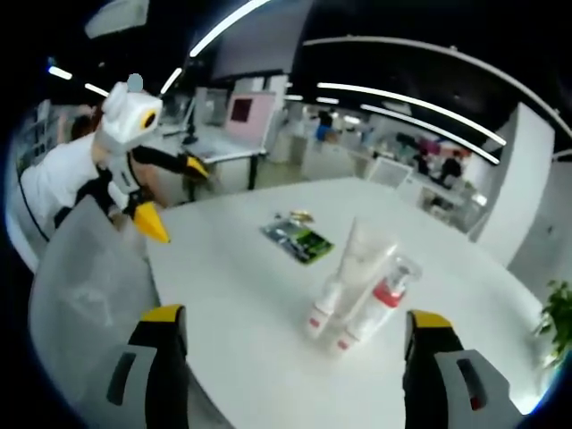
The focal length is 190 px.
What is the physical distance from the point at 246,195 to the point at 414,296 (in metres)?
0.60

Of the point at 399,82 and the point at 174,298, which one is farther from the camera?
the point at 399,82

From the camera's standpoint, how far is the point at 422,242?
60.0 cm

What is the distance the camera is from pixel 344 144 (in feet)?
9.51

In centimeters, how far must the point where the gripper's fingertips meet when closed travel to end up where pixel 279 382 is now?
17.1

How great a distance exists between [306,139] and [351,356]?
3275 mm

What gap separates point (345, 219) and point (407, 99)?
3.66 metres

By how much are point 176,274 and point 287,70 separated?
2.035 ft

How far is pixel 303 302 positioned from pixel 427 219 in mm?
868

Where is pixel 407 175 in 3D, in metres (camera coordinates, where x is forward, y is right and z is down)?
(1.711, 1.149, -0.493)

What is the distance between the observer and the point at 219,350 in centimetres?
20.6

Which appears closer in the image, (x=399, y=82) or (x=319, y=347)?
(x=319, y=347)

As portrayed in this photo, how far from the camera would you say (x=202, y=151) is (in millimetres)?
617

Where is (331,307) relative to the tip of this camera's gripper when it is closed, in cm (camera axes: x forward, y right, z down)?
(7.9, 2.9, 4.5)

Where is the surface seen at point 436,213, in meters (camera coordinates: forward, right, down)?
(1.973, 1.798, -0.121)

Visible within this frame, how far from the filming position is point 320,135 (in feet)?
9.55

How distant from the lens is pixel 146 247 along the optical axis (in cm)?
33.5

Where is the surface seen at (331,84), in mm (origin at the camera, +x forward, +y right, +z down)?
(3241, 721, -2973)

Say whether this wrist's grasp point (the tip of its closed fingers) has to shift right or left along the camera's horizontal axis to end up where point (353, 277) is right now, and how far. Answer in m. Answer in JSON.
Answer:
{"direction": "right", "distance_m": 0.060}

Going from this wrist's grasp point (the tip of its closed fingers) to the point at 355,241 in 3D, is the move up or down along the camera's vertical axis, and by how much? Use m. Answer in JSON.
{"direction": "up", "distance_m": 0.032}

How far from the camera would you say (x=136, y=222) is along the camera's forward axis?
0.472 feet

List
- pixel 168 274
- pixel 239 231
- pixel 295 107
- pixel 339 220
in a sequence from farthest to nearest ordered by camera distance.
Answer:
1. pixel 295 107
2. pixel 339 220
3. pixel 239 231
4. pixel 168 274

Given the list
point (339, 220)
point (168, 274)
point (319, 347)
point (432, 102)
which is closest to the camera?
point (319, 347)

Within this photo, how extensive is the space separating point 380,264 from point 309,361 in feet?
0.57

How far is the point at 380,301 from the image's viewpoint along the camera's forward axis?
194mm

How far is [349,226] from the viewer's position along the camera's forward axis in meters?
0.59
